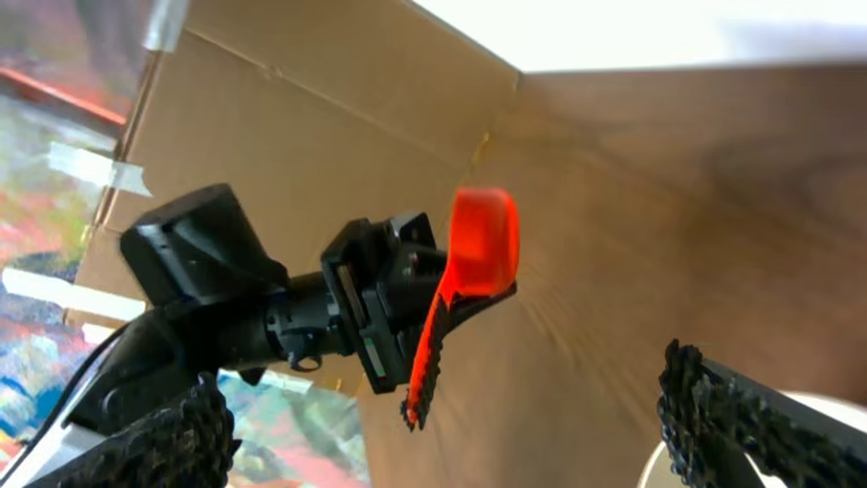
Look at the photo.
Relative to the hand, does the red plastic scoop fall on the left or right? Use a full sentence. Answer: Horizontally, the red plastic scoop is offset from the gripper to the right.
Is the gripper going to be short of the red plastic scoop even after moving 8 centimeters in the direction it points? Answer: Yep.
